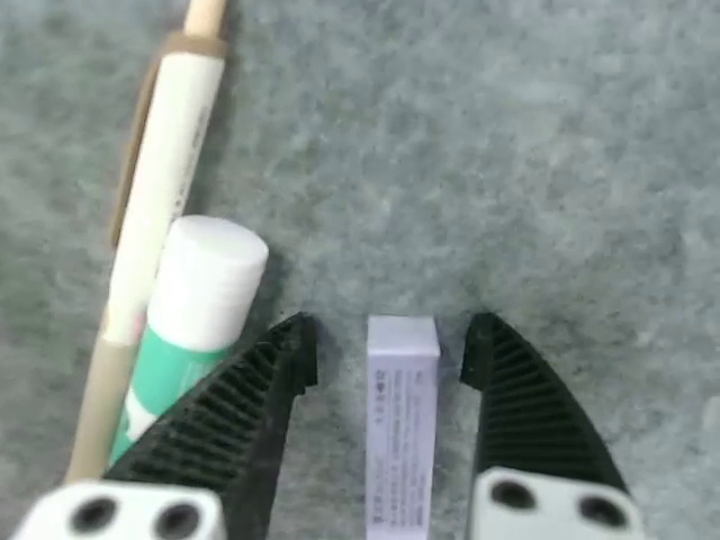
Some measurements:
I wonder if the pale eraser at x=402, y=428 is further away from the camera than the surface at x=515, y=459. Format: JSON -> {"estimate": true}
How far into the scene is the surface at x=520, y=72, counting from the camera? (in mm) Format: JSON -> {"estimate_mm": 97}
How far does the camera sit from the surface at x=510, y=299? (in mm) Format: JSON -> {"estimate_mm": 114}
